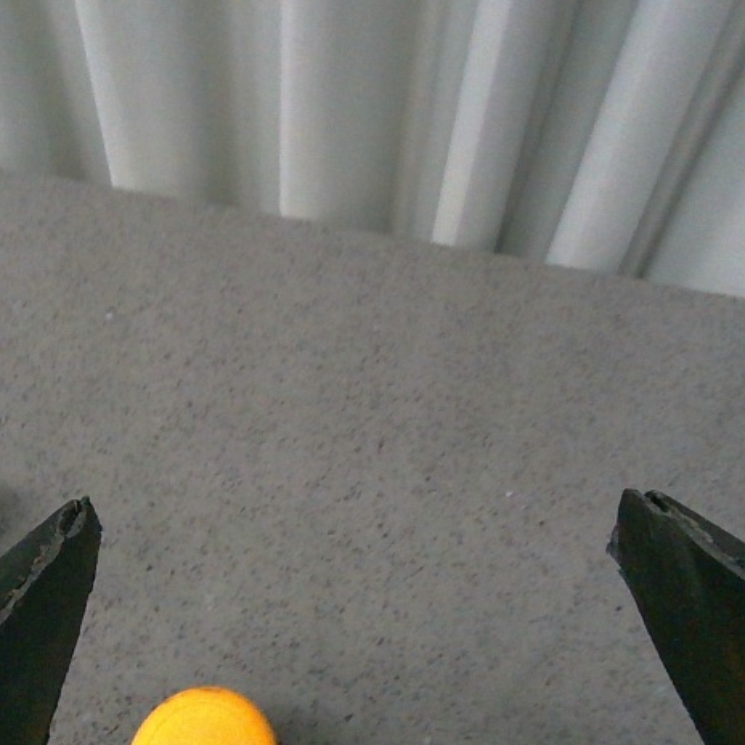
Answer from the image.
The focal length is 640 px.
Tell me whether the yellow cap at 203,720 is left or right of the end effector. To center on the yellow cap at 203,720, the arm must translate left.
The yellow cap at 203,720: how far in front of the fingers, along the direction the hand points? For the fingertips to be even with the yellow cap at 203,720, the arm must advance 22 millimetres.
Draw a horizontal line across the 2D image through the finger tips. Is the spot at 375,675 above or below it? The spot at 375,675 appears below the finger tips in the 2D image.
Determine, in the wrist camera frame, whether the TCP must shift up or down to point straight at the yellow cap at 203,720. In image space, the end effector points at the yellow cap at 203,720 after moving down.
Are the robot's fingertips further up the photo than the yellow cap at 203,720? Yes.
